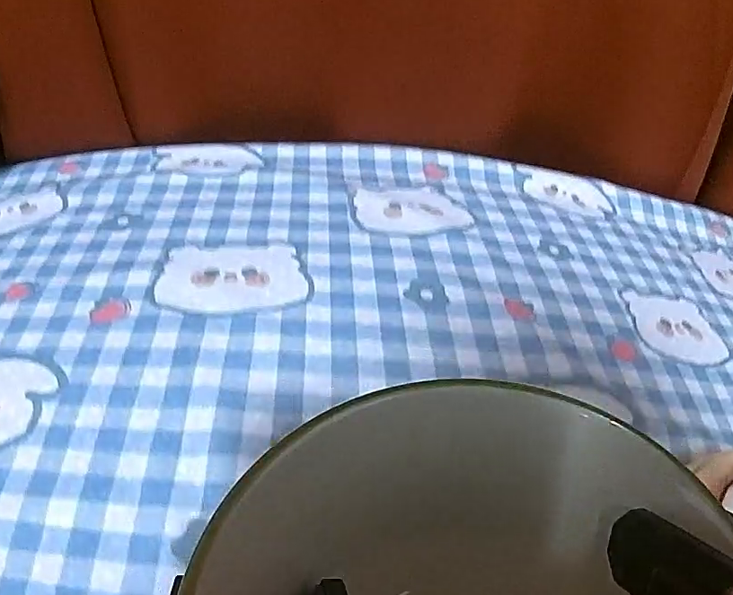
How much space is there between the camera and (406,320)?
341 mm

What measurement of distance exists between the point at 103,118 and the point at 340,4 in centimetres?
24.1

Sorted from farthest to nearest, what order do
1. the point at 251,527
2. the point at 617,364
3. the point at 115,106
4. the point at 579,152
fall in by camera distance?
the point at 579,152, the point at 115,106, the point at 617,364, the point at 251,527

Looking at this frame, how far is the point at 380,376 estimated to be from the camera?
0.301 meters

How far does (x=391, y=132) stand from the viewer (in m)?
0.527

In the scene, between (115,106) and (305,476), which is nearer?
(305,476)

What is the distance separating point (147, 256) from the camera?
0.366 metres

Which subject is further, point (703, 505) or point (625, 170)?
point (625, 170)

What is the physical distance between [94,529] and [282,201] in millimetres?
298

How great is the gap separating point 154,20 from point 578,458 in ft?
1.537

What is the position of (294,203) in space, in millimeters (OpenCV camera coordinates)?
(-55, -76, 438)

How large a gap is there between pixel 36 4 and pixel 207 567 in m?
0.484

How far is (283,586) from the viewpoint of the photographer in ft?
0.317

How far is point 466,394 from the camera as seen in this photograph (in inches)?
4.98

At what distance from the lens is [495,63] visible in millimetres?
479

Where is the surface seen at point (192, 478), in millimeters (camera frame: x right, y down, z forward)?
(-80, 82, 235)

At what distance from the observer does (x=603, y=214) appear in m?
0.514

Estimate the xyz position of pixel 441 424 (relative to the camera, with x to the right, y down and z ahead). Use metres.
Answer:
(0.018, 0.028, 0.125)

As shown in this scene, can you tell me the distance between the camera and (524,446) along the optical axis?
0.423ft

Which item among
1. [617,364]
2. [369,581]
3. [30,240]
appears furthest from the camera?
[30,240]

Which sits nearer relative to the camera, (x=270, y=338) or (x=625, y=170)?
(x=270, y=338)

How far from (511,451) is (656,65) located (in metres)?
0.504

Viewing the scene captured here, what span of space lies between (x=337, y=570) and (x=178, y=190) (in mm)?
393
